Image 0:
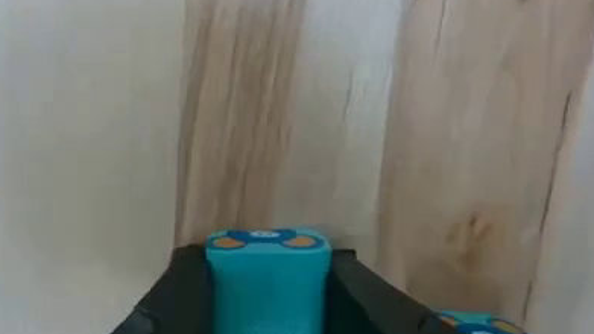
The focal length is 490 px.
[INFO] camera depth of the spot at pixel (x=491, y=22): 4in
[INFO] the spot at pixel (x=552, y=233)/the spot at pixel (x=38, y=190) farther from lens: The spot at pixel (x=552, y=233)
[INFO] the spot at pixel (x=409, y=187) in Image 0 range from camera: 4in
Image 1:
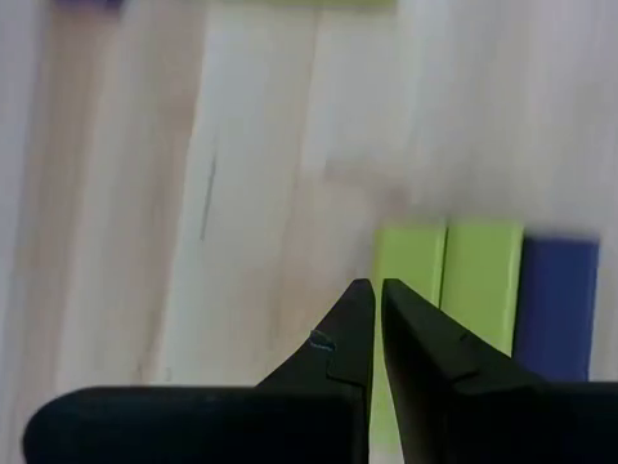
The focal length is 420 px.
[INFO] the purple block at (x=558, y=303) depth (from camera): 5in
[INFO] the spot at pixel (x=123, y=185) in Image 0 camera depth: 4in
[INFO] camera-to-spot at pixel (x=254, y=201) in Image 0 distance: 4in
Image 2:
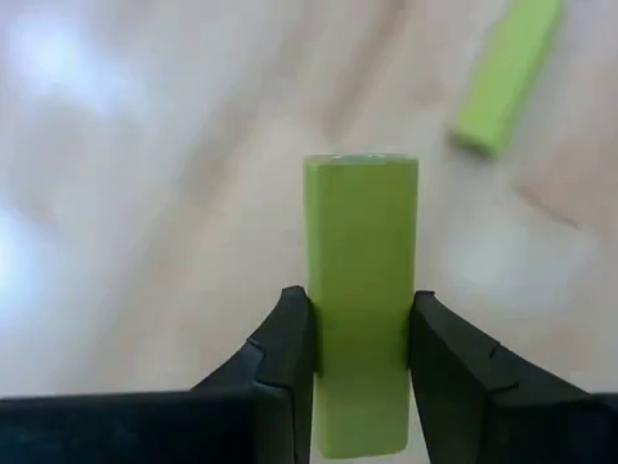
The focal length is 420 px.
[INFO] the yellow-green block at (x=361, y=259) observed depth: 4in
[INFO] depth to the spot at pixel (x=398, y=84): 8in
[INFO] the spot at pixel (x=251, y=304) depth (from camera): 9in
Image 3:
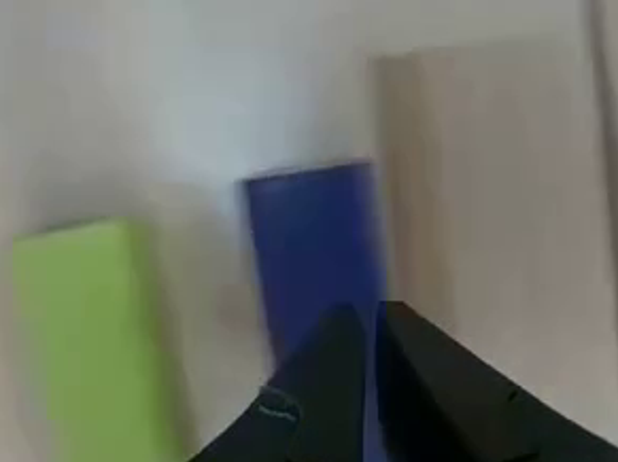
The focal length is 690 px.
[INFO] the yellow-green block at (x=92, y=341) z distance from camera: 5in
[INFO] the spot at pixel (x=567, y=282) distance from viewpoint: 6in
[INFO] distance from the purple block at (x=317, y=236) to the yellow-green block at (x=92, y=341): 2in
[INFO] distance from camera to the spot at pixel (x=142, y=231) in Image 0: 4in
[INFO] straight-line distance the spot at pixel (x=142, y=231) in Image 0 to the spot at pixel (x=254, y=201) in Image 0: 1in
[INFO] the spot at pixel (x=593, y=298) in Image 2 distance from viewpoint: 7in
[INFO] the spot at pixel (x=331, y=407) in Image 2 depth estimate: 4in
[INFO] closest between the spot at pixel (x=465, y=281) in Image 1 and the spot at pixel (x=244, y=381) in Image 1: The spot at pixel (x=465, y=281) in Image 1
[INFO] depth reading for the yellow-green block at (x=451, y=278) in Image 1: 5in
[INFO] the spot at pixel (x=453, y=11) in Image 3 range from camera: 5in
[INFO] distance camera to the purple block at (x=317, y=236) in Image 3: 5in
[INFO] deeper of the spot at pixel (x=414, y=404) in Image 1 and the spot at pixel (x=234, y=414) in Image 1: The spot at pixel (x=414, y=404) in Image 1
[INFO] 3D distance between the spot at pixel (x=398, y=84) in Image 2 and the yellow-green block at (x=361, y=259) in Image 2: 6in
